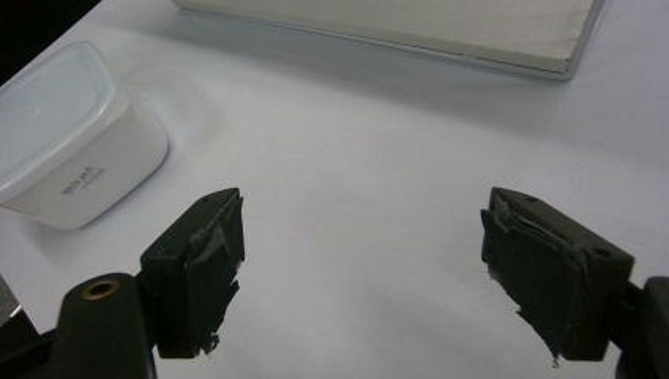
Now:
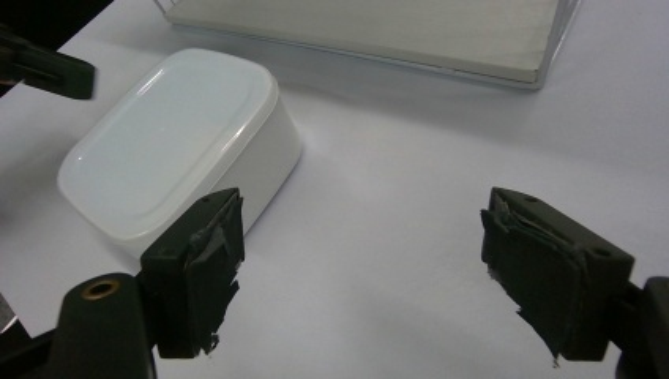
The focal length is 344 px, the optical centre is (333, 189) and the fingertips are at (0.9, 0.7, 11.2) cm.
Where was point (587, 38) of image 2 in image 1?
[624, 25]
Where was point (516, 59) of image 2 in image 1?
[546, 46]
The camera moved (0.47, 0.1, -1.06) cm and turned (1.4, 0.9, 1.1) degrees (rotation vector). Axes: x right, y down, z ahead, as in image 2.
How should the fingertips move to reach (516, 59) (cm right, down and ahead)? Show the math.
Same point in image 1: (546, 46)
Lens distortion: small
Corrected for the turn = (546, 46) rotated by (-1.4, -0.9, -1.1) degrees = (534, 53)
Parallax in x = 534 - 516 = 18 px
Pixels from centre = 534 - 333 = 201 px
Depth = (focal length * move right - pixels from centre * move ahead) / parallax = (344 * 0.47 - 201 * (-1.06)) / 18 = (161.68 - (-213.06)) / 18 = 374.74 / 18 = 20.8 cm
Right of the camera = (x - centre x) * depth / focal length = (516 - 333) * 20.8 / 344 = 11.1 cm
Down from the camera = (y - centre y) * depth / focal length = (59 - 189) * 20.8 / 344 = -7.9 cm
Offset = (right, down, depth) - fingertips = (11.1, -7.9, 20.8) - (0.9, 0.7, 11.2) = (10.2, -8.6, 9.6) cm
Between the fingers? no
